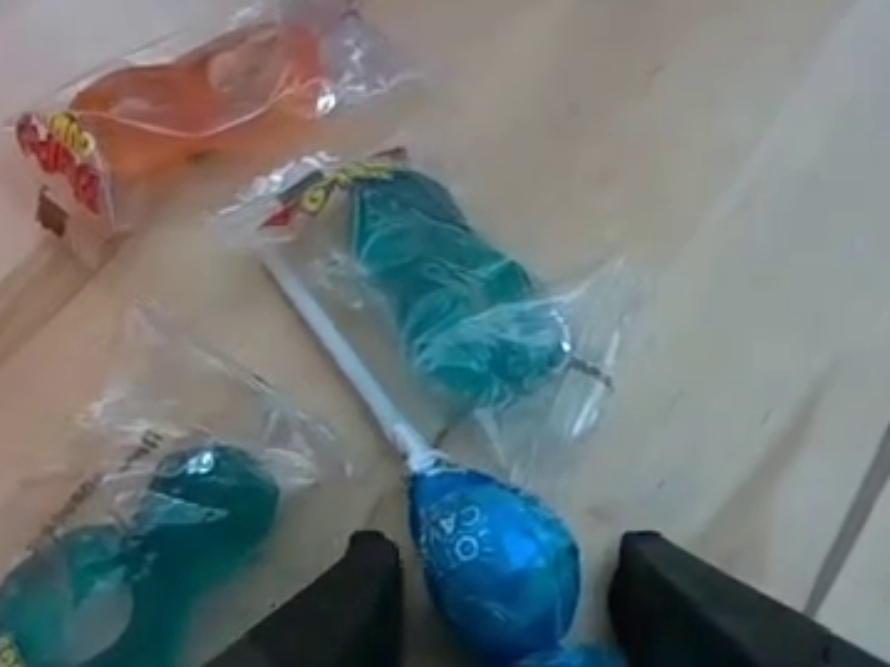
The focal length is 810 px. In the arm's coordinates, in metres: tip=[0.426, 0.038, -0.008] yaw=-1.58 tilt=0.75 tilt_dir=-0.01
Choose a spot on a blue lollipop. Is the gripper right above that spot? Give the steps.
Blue lollipop: at (492, 569)
Spot straight below the gripper: (515, 566)
Offset right in the picture ≈ -0.004 m
Offset up in the picture ≈ -0.004 m
Picture right, in the arm's axes = (cos(yaw), sin(yaw)) = (cos(-1.58), sin(-1.58)) = (-0.009, -1.000)
Picture up, in the arm's axes = (-sin(yaw), cos(yaw)) = (1.000, -0.009)
Move = offset right × picture right + offset up × picture up = -0.004 × (-0.009, -1.000) + (-0.004) × (1.000, -0.009) = (-0.004, 0.004) m
New position = tip + move = (0.426, 0.038) + (-0.004, 0.004) = (0.422, 0.042) m
Distance to move = √((-0.004)² + 0.004²) = 0.006 m
Lined up (within 0.02 m)? 0.006 < 0.02, so yes
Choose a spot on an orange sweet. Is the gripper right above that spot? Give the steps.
Orange sweet: at (177, 97)
Spot straight below the gripper: (515, 566)
Offset right in the picture ≈ -0.056 m
Offset up in the picture ≈ 0.083 m
Picture right, in the arm's axes = (cos(yaw), sin(yaw)) = (cos(-1.58), sin(-1.58)) = (-0.009, -1.000)
Picture up, in the arm's axes = (-sin(yaw), cos(yaw)) = (1.000, -0.009)
Move = offset right × picture right + offset up × picture up = -0.056 × (-0.009, -1.000) + 0.083 × (1.000, -0.009) = (0.084, 0.055) m
New position = tip + move = (0.426, 0.038) + (0.084, 0.055) = (0.510, 0.093) m
Distance to move = √(0.084² + 0.055²) = 0.100 m
Lined up (within 0.02 m)? 0.100 ≥ 0.02, so no
